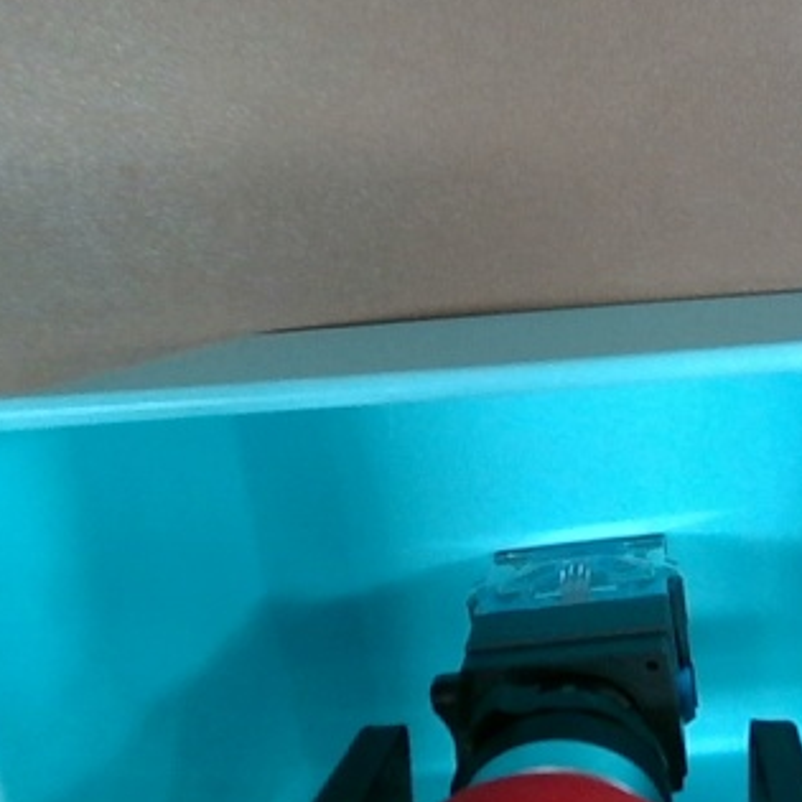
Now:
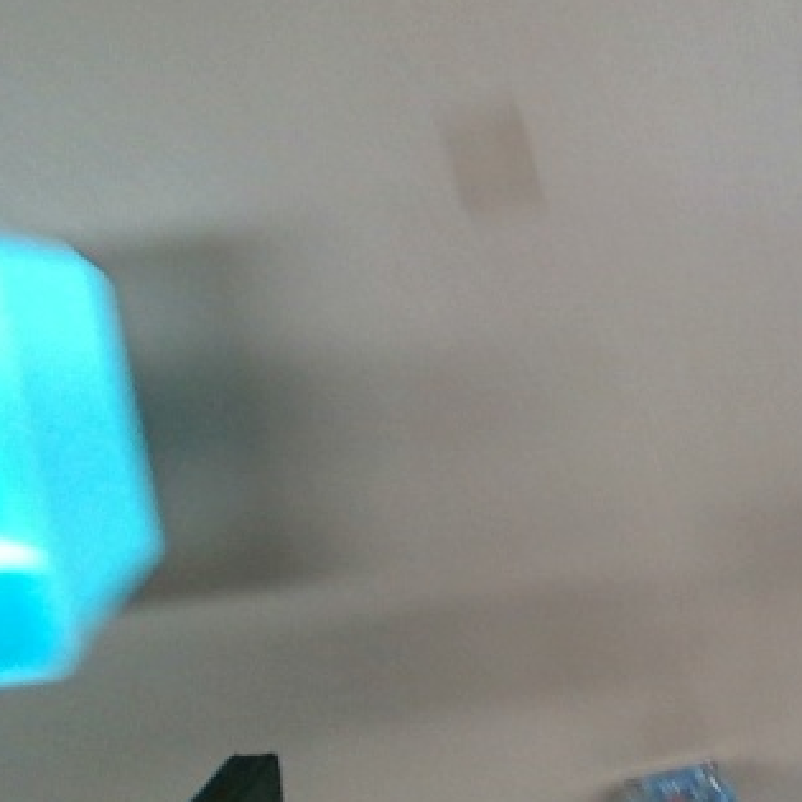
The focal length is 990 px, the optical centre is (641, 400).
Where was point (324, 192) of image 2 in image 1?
out of view
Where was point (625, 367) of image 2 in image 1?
out of view
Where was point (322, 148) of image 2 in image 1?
out of view
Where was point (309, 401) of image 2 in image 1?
out of view
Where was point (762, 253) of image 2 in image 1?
out of view
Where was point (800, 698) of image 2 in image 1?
out of view
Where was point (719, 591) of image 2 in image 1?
out of view
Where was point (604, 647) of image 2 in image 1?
out of view
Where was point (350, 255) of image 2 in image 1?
out of view
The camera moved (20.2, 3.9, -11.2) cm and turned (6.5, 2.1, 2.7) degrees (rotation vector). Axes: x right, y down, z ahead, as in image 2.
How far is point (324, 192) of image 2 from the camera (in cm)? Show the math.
In image 1: out of view, so can't triangulate
Estimated depth ≈ 29.2 cm
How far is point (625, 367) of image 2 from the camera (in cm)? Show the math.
In image 1: out of view, so can't triangulate
Estimated depth ≈ 30.5 cm
